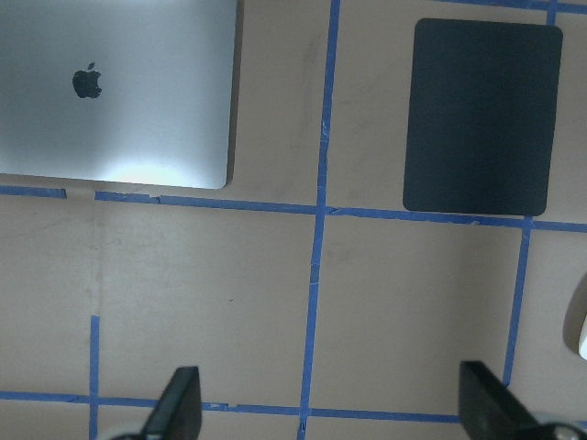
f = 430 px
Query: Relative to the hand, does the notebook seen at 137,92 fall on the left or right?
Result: Left
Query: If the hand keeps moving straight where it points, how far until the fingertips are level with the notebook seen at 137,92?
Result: 31.2 centimetres
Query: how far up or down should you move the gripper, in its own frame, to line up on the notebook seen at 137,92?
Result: Up 16.0 centimetres
